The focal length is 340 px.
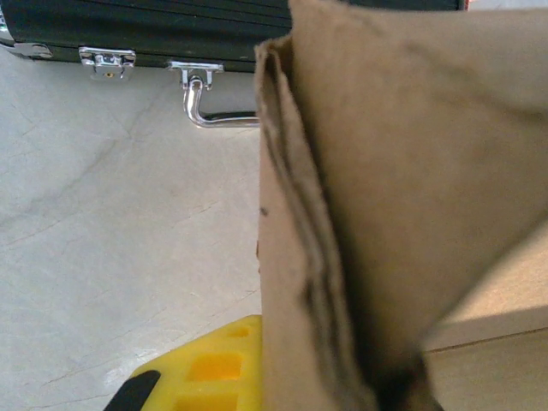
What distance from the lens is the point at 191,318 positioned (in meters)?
0.26

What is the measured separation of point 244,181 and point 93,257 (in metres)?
0.12

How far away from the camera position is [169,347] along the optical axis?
25.3cm

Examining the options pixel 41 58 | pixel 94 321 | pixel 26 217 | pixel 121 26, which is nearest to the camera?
pixel 121 26

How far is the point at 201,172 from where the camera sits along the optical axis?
246 millimetres

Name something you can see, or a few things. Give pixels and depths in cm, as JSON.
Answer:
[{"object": "bent metal handle", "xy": [192, 102], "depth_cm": 21.7}]

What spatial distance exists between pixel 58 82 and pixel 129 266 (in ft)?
0.41

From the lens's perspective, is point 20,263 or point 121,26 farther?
point 20,263

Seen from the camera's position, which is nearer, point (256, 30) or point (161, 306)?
point (256, 30)

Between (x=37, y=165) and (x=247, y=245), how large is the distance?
5.95 inches

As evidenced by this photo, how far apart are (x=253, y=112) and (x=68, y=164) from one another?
5.03 inches

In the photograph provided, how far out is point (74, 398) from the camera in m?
0.23

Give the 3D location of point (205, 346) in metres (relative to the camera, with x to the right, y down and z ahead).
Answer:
(-0.014, 0.030, 0.072)

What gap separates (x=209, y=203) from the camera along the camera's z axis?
0.25 metres

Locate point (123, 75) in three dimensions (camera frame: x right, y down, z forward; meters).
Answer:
(-0.085, -0.076, 0.195)

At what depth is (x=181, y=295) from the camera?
25.2 centimetres

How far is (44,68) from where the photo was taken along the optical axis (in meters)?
0.20

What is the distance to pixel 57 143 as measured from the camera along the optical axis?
8.12 inches
